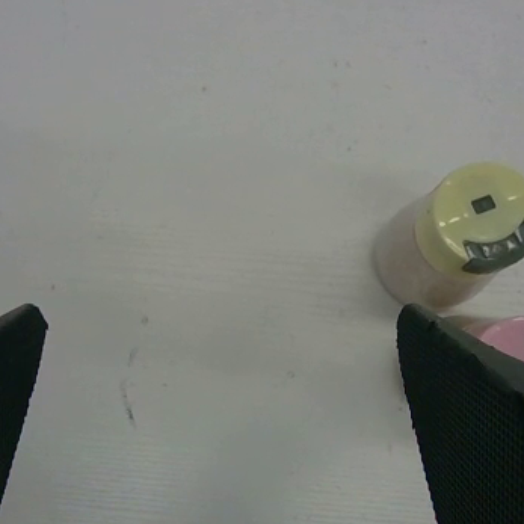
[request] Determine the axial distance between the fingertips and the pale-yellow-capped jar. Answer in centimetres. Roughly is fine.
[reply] 9 cm
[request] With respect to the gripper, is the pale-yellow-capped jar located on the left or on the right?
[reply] Right
